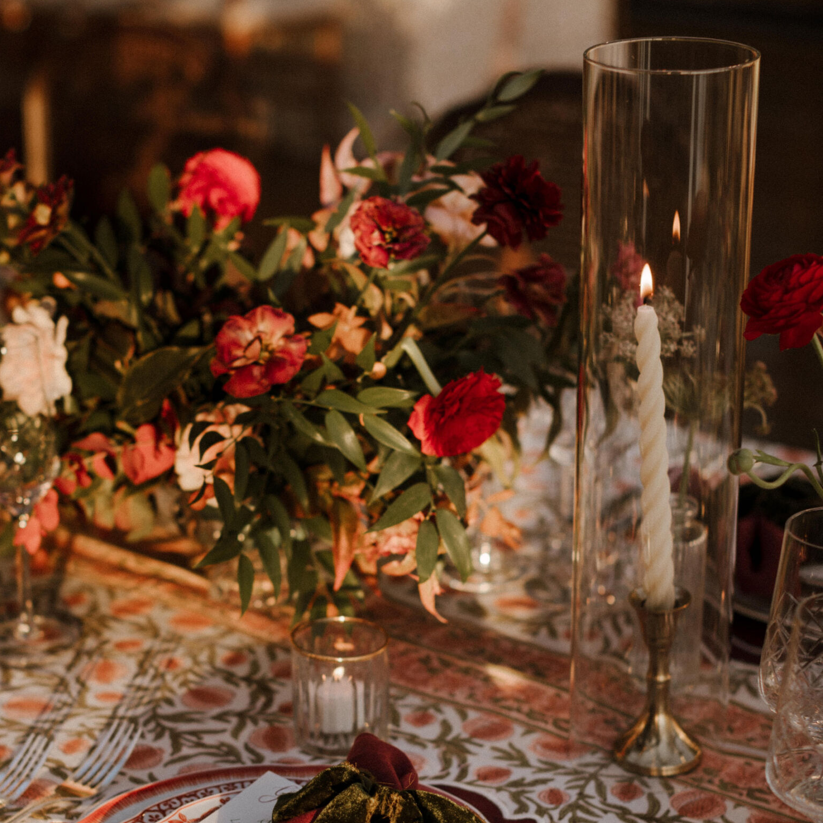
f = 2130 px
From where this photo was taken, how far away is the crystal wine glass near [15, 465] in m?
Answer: 1.40 metres
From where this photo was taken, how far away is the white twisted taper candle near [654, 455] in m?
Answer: 1.20 metres
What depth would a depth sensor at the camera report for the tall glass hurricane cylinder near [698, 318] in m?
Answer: 1.22 metres
